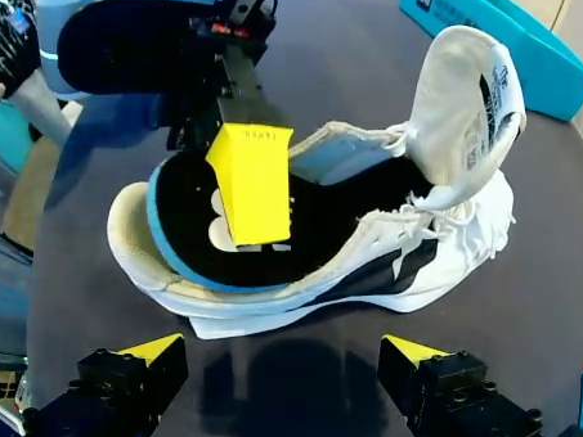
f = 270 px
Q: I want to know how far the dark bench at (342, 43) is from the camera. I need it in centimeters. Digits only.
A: 35.7
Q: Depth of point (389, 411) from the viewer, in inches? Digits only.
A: 6.1
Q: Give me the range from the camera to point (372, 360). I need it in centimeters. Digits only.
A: 17.3
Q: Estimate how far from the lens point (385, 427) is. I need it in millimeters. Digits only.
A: 148
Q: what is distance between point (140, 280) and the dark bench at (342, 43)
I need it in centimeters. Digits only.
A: 42.3
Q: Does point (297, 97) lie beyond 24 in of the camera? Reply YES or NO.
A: NO
